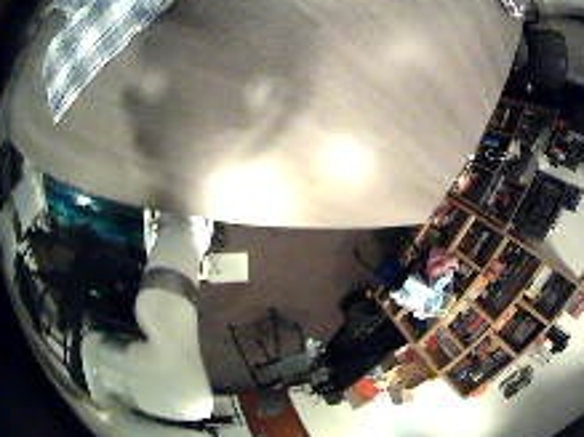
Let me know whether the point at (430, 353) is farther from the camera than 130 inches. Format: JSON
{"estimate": false}
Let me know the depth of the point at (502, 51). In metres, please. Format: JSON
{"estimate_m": 0.204}
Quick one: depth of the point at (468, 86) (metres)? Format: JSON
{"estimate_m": 0.259}
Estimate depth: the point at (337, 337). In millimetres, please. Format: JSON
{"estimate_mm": 2545}
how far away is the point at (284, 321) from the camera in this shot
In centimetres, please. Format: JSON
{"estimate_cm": 202.3}
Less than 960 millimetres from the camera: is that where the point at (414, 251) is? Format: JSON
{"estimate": false}
